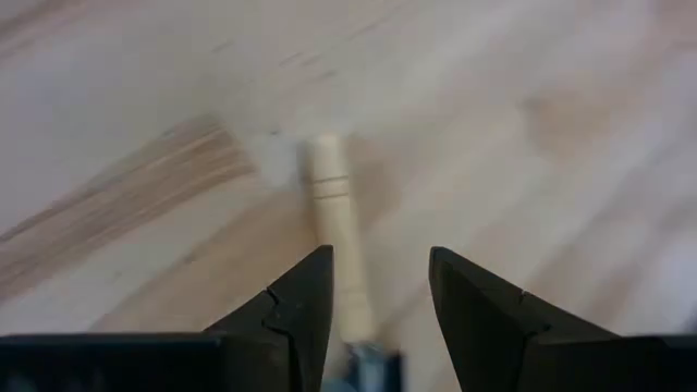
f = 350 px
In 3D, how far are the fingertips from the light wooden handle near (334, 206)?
3.4 in
